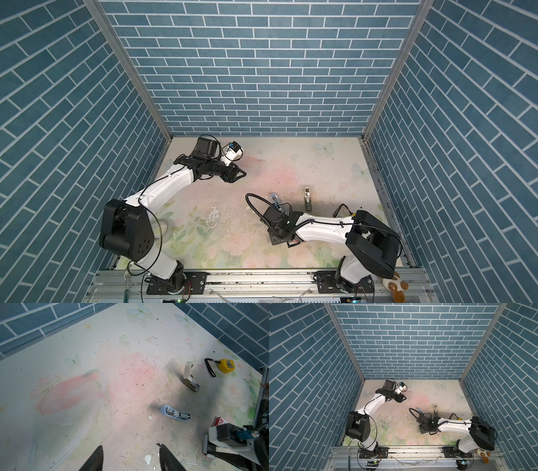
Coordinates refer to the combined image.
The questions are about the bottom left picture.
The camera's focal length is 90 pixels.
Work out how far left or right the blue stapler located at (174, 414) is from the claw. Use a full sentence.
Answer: Relative to the jaws, the side-to-side position of the blue stapler located at (174, 414) is 13.4 cm right.
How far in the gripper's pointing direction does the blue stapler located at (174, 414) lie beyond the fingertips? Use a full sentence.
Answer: The approach-axis offset between the TCP and the blue stapler located at (174, 414) is 16.5 cm.
